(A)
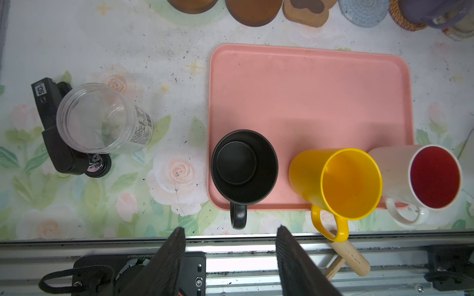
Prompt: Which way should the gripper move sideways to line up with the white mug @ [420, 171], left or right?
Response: right

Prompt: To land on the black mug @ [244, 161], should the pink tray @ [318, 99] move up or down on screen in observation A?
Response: down

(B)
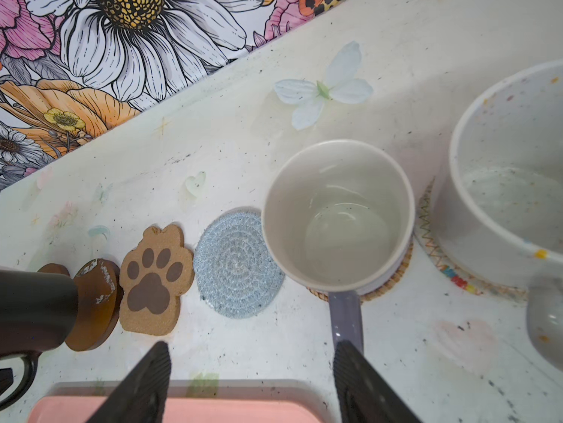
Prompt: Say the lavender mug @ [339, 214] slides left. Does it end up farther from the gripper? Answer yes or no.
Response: no

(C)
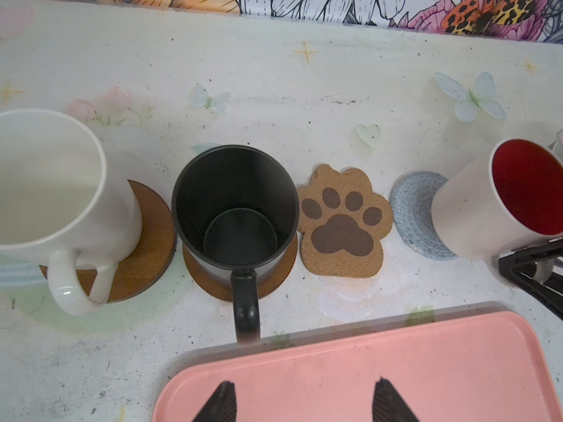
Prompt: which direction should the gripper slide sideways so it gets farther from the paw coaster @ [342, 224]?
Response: left

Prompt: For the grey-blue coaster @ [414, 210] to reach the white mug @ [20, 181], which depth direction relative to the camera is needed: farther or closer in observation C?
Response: closer

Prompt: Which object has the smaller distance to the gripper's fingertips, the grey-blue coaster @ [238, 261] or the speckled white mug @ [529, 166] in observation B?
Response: grey-blue coaster

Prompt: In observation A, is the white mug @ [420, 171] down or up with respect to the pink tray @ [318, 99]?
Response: down

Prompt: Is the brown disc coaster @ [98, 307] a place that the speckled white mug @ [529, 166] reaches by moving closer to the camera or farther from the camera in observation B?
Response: farther

